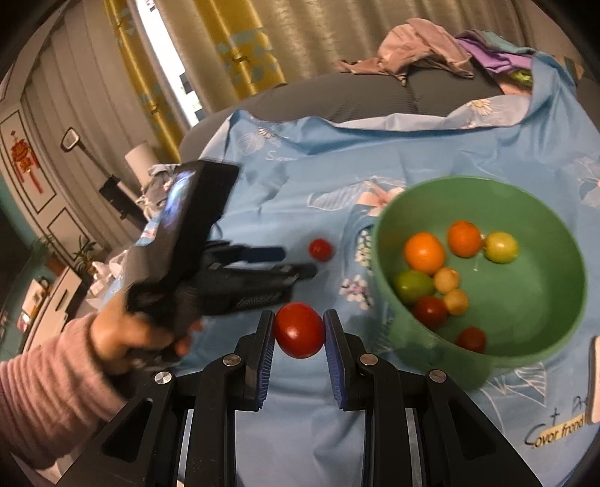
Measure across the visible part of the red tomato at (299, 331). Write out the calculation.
Actual span ≈ 2.9 cm
Opposite edges: (299, 302), (299, 359)
Span in the image = 359 - 302 = 57 px
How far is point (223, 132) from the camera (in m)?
0.583
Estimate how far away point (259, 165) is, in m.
0.584
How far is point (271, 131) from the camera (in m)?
0.524
